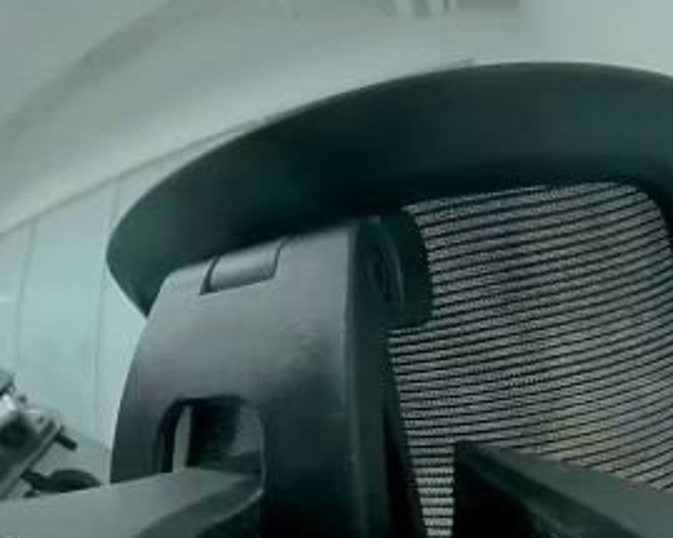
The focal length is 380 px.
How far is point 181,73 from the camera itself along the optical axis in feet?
7.478

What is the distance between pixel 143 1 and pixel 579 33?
262.0 centimetres

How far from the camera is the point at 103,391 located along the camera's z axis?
1.884 m

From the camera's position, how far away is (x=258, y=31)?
6.888 feet

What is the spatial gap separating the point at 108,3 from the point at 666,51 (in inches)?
120.02

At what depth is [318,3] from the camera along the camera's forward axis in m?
1.969

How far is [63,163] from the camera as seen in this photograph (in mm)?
2600

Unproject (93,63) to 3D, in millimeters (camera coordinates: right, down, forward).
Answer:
(-2125, -1690, 2776)

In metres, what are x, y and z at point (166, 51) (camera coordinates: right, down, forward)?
(-1.264, -1.526, 2.421)

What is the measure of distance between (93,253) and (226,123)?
45.21 inches

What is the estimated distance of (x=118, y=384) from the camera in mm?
1851

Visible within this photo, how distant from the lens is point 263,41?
81.23 inches

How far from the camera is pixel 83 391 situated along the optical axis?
6.405 ft

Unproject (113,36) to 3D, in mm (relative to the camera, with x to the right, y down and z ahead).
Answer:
(-1697, -1663, 2373)

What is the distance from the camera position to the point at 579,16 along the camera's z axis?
0.856 m
